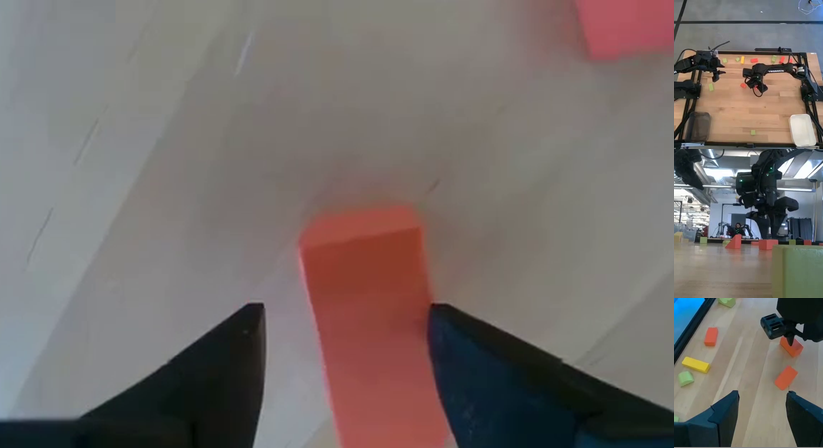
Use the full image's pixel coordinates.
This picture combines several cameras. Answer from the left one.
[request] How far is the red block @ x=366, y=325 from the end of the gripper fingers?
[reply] Approximately 9 mm
